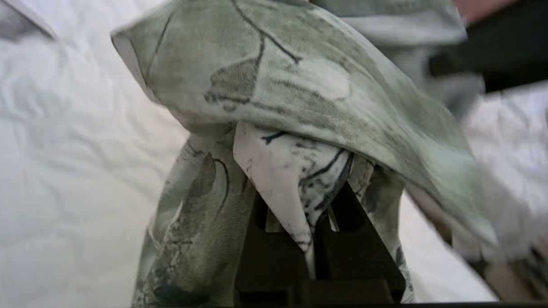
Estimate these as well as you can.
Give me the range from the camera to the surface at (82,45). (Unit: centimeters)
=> 50.8 centimeters.
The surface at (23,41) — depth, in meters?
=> 0.468 meters.
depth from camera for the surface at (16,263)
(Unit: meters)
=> 0.278 meters.
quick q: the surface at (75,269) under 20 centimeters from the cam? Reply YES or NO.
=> NO.
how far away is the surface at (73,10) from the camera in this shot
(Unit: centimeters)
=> 55.6 centimeters.
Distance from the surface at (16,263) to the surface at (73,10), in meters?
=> 0.495 meters.
